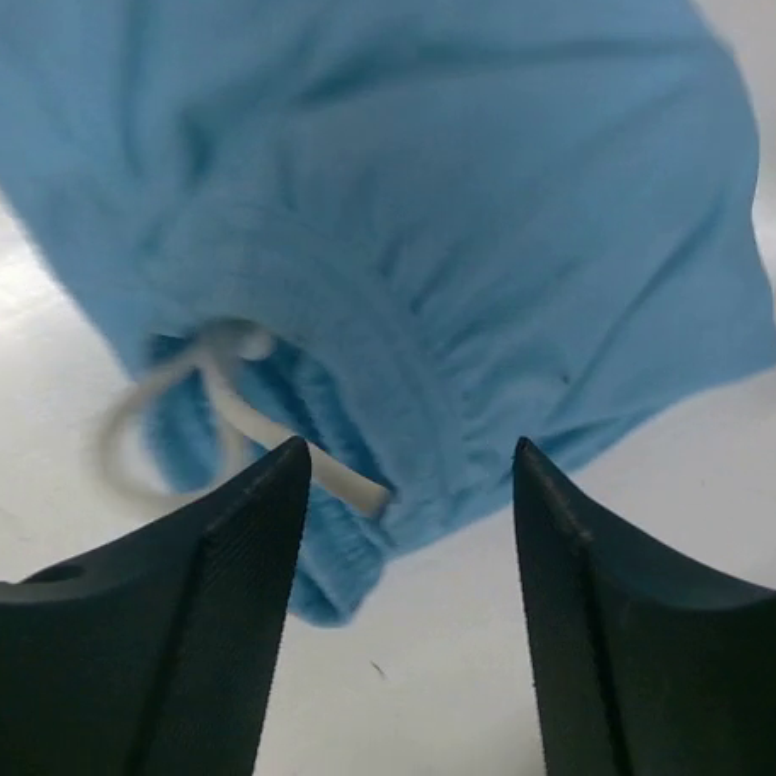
Because of the white drawstring, which side of the frame is the risky lane, left or right?
Options: left | right
Answer: left
To push the white drawstring aside, should the gripper travel along the left or right part of the frame?
Options: right | left
Answer: left
